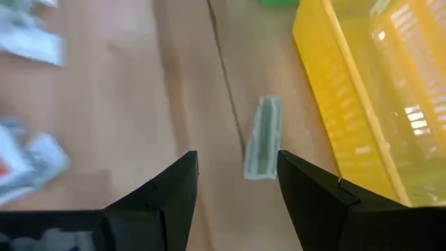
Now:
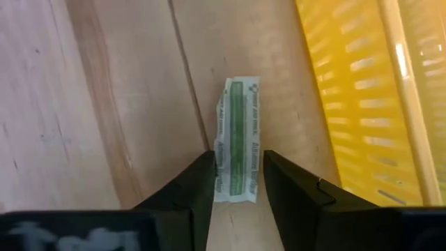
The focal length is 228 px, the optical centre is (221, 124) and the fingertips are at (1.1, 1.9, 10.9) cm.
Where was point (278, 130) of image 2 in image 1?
[292, 133]
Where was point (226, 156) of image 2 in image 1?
[257, 147]
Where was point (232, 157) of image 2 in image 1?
[260, 149]
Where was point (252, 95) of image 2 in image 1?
[277, 106]
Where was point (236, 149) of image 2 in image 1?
[263, 140]
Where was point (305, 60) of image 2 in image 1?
[309, 88]
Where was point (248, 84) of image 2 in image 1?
[274, 99]
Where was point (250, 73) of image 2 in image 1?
[274, 94]
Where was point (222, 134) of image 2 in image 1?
[255, 130]
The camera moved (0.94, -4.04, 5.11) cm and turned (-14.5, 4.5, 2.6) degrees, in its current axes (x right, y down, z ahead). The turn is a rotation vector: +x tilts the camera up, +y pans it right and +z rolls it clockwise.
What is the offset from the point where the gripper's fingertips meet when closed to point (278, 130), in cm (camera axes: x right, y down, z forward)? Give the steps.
Same point in image 1: (292, 133)
Lens distortion: small
Without the rotation = (292, 133) rotated by (14.5, -4.5, -2.6) degrees = (273, 72)
Disparity in y = 72 - 130 = -58 px
Pixels from centre = 72 - 124 = -52 px
Depth = (focal length · move down - pixels from centre · move ahead) / disparity = (228 · (-4.04) - (-52) · 5.11) / (-58) = (-921.12 - (-265.72)) / (-58) = -655.4 / (-58) = 11.3 cm
Right of the camera = (x - centre x) · depth / focal length = (278 - 221) · 11.3 / 228 = 2.8 cm
Down from the camera = (y - centre y) · depth / focal length = (130 - 124) · 11.3 / 228 = 0.3 cm
From the fingertips = (right, down, depth) - fingertips = (2.8, 0.3, 11.3) - (1.1, 1.9, 10.9) = (1.7, -1.6, 0.4) cm
Between the fingers? maybe
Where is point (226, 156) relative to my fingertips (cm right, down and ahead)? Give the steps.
Same point in image 1: (257, 147)
Lens distortion: small
Without the rotation = (257, 147) rotated by (14.5, -4.5, -2.6) degrees = (239, 88)
Disparity in y = 88 - 156 = -68 px
Pixels from centre = 88 - 124 = -36 px
Depth = (focal length · move down - pixels from centre · move ahead) / disparity = (228 · (-4.04) - (-36) · 5.11) / (-68) = (-921.12 - (-183.96)) / (-68) = -737.16 / (-68) = 10.8 cm
Right of the camera = (x - centre x) · depth / focal length = (226 - 221) · 10.8 / 228 = 0.2 cm
Down from the camera = (y - centre y) · depth / focal length = (156 - 124) · 10.8 / 228 = 1.5 cm
From the fingertips = (right, down, depth) - fingertips = (0.2, 1.5, 10.8) - (1.1, 1.9, 10.9) = (-0.9, -0.4, -0.1) cm
Between the fingers? yes
